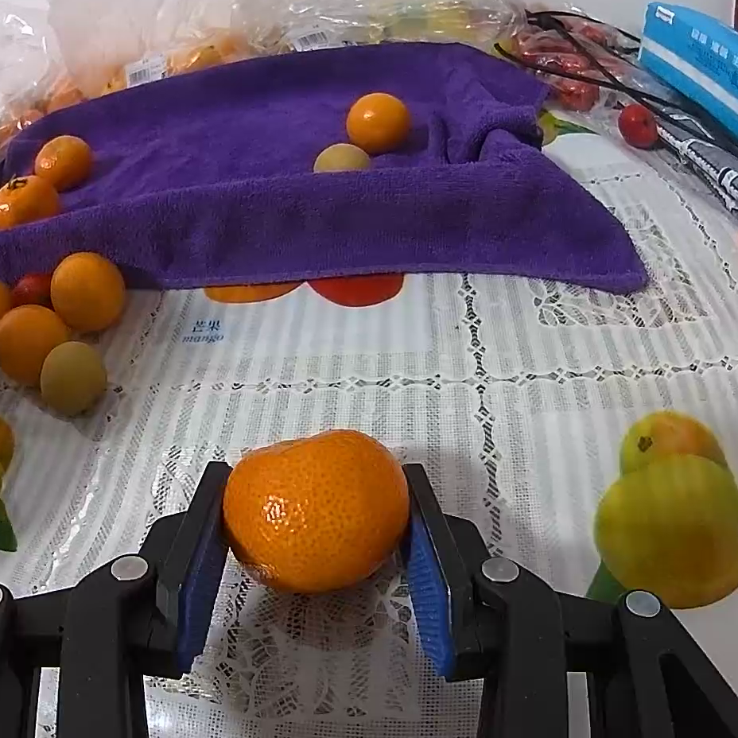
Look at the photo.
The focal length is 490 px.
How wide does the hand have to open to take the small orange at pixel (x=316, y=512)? 3.8 cm
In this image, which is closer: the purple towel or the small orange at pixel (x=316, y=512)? the small orange
